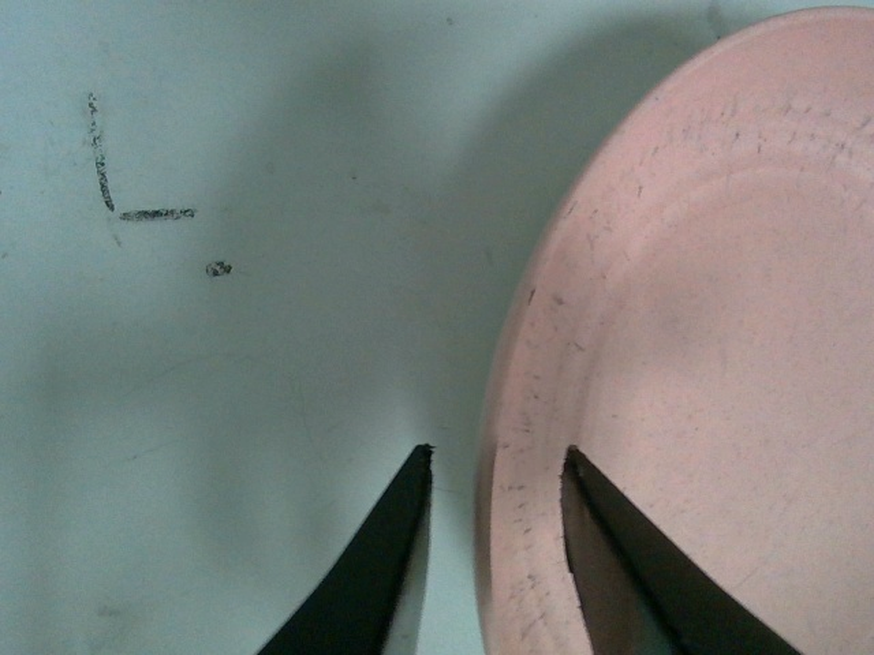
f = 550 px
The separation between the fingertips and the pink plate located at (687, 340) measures 0.079 metres.
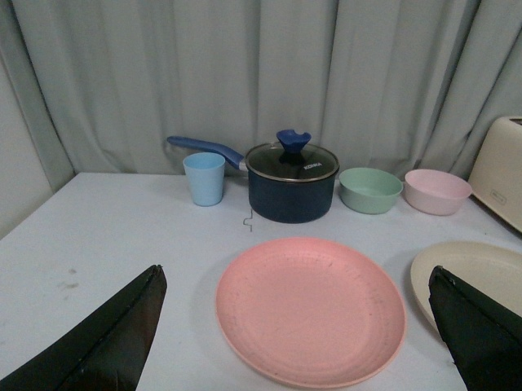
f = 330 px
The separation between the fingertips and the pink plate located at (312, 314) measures 0.339 metres.
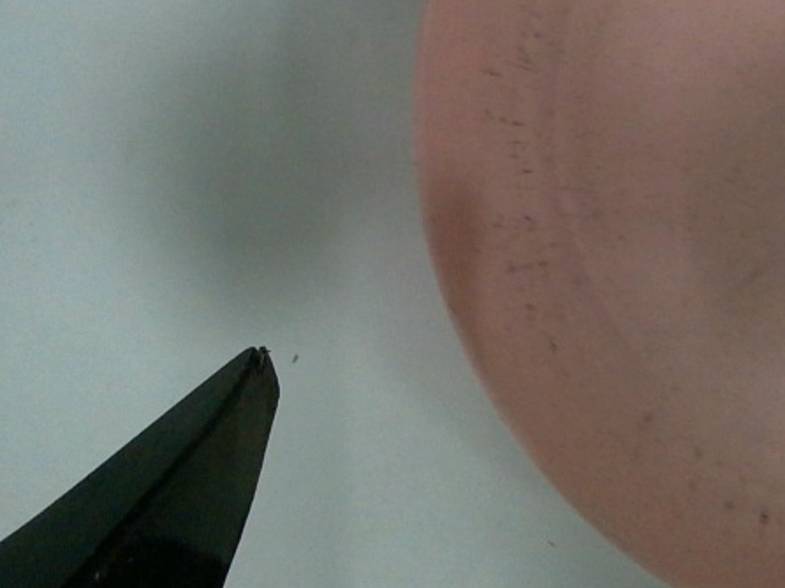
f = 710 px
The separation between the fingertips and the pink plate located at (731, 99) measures 0.097 metres.
